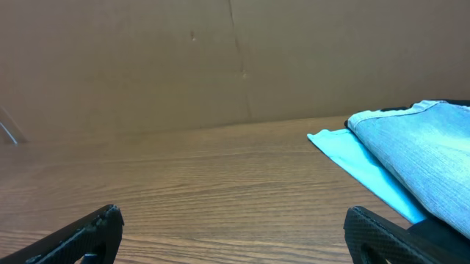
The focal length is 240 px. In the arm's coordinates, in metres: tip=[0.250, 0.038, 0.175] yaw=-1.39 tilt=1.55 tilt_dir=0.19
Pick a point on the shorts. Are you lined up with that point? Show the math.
Shorts: pixel (425, 147)
Where the gripper would land if it went straight down: below the image
Error right in the image ≈ 0.239 m
Error up in the image ≈ 0.210 m
Image right, in the arm's axes = (cos(yaw), sin(yaw)) = (cos(-1.39), sin(-1.39)) = (0.180, -0.984)
Image up, in the arm's axes = (-sin(yaw), cos(yaw)) = (0.984, 0.180)
Move = error right × image right + error up × image up = 0.239 × (0.180, -0.984) + 0.210 × (0.984, 0.180) = (0.250, -0.197) m
Goal = tip + move = (0.250, 0.038) + (0.250, -0.197) = (0.500, -0.159) m
Length of the move = √(0.250² + (-0.197)²) = 0.318 m
Lined up (within 0.02 m)? 0.318 ≥ 0.02, so no
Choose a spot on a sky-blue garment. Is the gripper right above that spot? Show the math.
Sky-blue garment: pixel (359, 165)
Where the gripper would land if it went straight down: below the image
Error right in the image ≈ 0.179 m
Error up in the image ≈ 0.264 m
Image right, in the arm's axes = (cos(yaw), sin(yaw)) = (cos(-1.39), sin(-1.39)) = (0.180, -0.984)
Image up, in the arm's axes = (-sin(yaw), cos(yaw)) = (0.984, 0.180)
Move = error right × image right + error up × image up = 0.179 × (0.180, -0.984) + 0.264 × (0.984, 0.180) = (0.292, -0.129) m
Goal = tip + move = (0.250, 0.038) + (0.292, -0.129) = (0.542, -0.091) m
Length of the move = √(0.292² + (-0.129)²) = 0.319 m
Lined up (within 0.02 m)? 0.319 ≥ 0.02, so no
